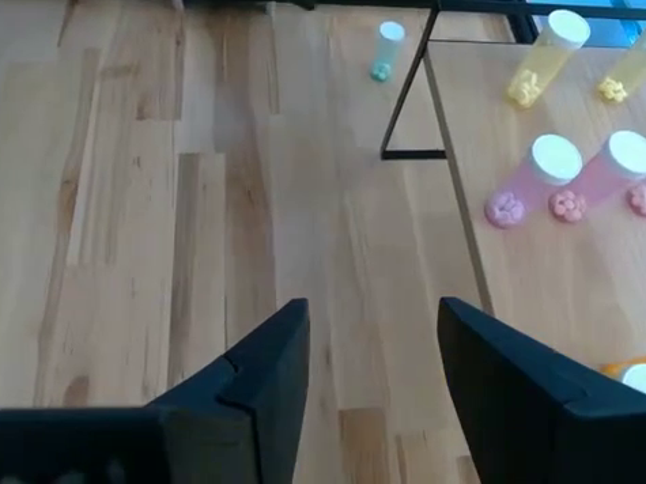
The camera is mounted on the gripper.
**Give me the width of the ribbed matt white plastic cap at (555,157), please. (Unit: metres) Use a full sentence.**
To grasp the ribbed matt white plastic cap at (555,157), the gripper must open about 0.026 m.

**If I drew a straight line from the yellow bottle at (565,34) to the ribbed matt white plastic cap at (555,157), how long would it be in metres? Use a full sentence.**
Measured point to point, the yellow bottle at (565,34) and the ribbed matt white plastic cap at (555,157) are 0.096 m apart.

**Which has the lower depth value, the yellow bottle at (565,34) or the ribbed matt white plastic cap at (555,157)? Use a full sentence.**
When the yellow bottle at (565,34) and the ribbed matt white plastic cap at (555,157) are compared by distance to the camera, the closer is the ribbed matt white plastic cap.

